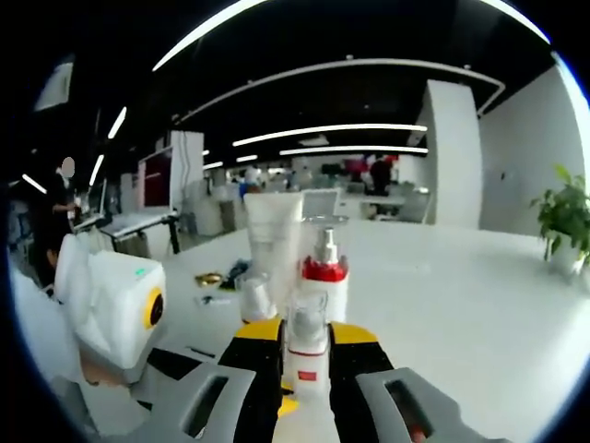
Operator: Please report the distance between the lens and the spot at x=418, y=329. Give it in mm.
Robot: 223 millimetres
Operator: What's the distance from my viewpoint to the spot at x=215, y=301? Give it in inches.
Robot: 12 inches
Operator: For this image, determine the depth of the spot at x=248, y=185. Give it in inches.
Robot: 114 inches
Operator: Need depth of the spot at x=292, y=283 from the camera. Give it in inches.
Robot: 7 inches
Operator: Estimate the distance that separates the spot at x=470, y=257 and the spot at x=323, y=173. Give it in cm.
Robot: 401 centimetres
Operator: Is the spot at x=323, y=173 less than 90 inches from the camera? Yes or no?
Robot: no
